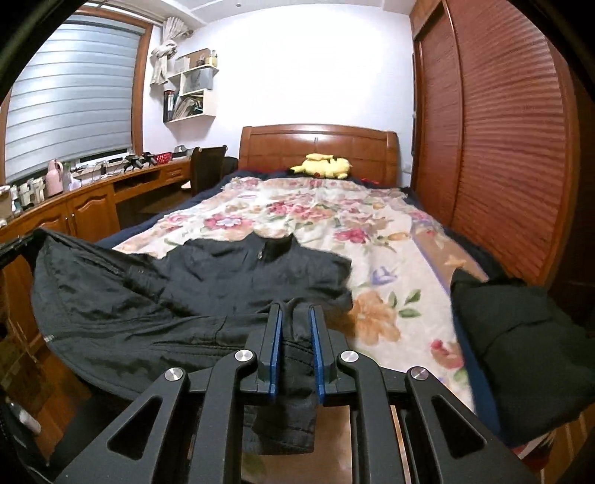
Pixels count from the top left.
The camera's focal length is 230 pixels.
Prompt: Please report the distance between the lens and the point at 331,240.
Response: Approx. 78.6 centimeters.

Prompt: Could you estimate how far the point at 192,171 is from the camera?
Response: Approx. 142.4 centimeters.

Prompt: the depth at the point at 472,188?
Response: Approx. 70.6 centimeters.

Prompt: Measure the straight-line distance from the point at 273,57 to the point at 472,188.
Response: Approx. 208.0 centimeters.

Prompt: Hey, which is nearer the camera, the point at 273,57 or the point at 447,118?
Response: The point at 447,118.

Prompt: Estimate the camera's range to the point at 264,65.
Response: Approx. 166.0 centimeters.

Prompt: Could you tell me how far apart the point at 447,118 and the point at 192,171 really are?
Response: Approx. 162.3 centimeters.

